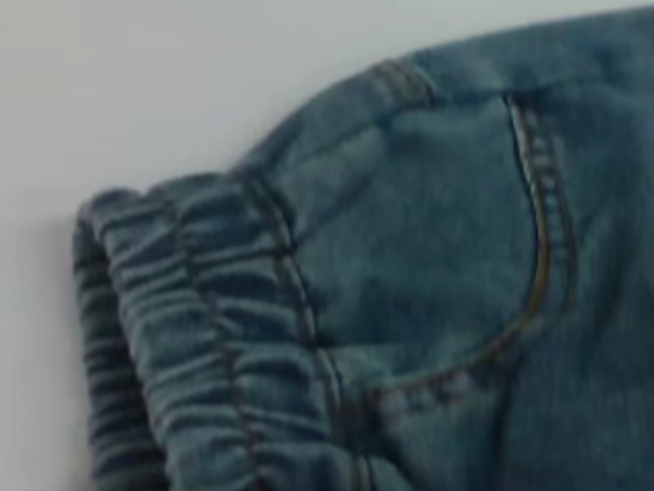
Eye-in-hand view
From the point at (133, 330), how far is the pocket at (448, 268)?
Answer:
The segment joining the point at (133, 330) and the pocket at (448, 268) has a length of 8.0 cm.
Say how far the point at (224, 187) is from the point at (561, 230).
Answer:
The direct distance between the point at (224, 187) and the point at (561, 230) works out to 8.7 cm.
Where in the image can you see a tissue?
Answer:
I can't see the tissue here.
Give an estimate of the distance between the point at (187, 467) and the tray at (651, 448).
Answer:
No tray in view, so I can't say.
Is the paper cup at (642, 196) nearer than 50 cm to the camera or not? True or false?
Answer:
I can't tell, because I don't see any paper cup.
